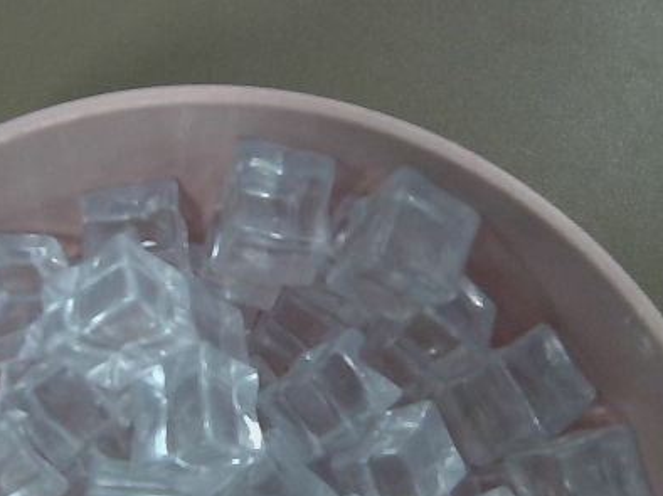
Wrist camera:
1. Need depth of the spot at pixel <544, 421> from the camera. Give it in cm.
16.8 cm
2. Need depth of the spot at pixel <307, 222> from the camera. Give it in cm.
16.7 cm
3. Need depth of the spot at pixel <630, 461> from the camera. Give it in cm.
15.8 cm
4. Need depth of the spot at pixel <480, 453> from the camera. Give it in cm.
17.4 cm
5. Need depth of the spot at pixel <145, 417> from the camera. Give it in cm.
17.1 cm
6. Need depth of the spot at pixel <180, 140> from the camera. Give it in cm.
15.9 cm
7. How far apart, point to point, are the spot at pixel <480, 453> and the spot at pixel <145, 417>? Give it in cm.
7.5 cm
